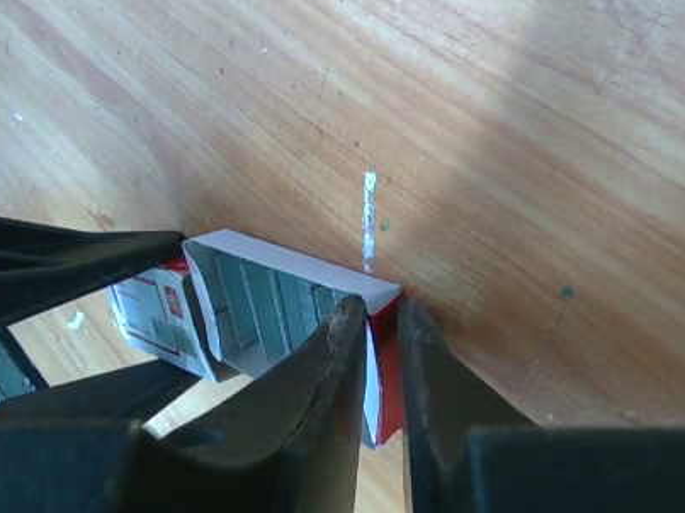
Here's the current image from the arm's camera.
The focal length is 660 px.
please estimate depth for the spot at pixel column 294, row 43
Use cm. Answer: It's about 14.8 cm away.
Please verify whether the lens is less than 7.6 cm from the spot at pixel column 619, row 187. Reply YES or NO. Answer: NO
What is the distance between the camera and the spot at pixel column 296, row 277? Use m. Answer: About 0.166 m from the camera.
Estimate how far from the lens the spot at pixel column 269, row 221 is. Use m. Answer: I'd estimate 0.183 m.
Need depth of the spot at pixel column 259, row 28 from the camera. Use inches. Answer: It's roughly 6.1 in from the lens.
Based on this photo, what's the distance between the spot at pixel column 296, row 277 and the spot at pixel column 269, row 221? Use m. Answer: 0.024 m or so.
